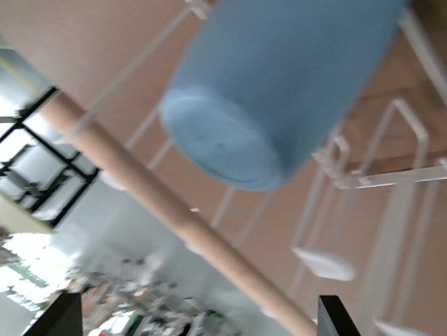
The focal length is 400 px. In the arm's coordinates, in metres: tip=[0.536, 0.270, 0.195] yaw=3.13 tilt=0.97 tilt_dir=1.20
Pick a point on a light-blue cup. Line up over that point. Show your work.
Light-blue cup: at (291, 47)
Going straight down, the gripper lands at: (345, 26)
Error right in the image ≈ -0.005 m
Error up in the image ≈ 0.064 m, ignoring height (the point only appears below the landing spot because of the viewpoint)
Image right, in the arm's axes = (cos(yaw), sin(yaw)) = (cos(3.13), sin(3.13)) = (-1.000, 0.012)
Image up, in the arm's axes = (-sin(yaw), cos(yaw)) = (-0.012, -1.000)
Move = error right * image right + error up * image up = -0.005 * (-1.000, 0.012) + 0.064 * (-0.012, -1.000) = (0.004, -0.064) m
Target = tip + move = (0.536, 0.270) + (0.004, -0.064) = (0.540, 0.206) m
Distance to move = sqrt(0.004^2 + (-0.064)^2) = 0.064 m
Lined up already (within 0.02 m)? 0.064 >= 0.02, so no
